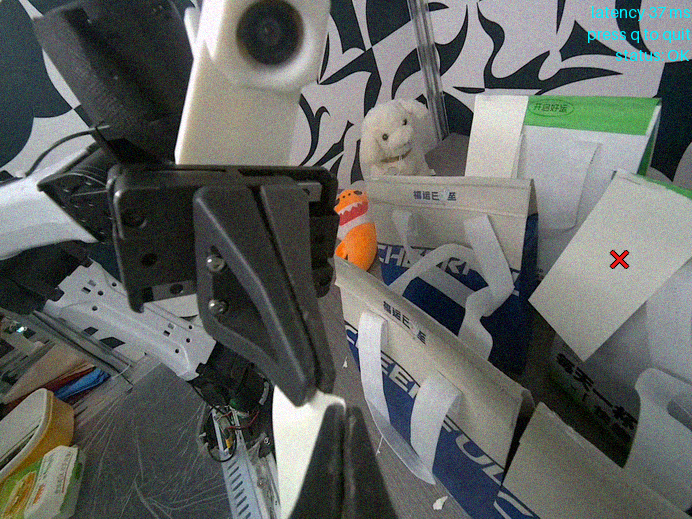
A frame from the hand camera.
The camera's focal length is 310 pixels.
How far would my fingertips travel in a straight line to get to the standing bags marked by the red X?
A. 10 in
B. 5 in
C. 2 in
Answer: A.
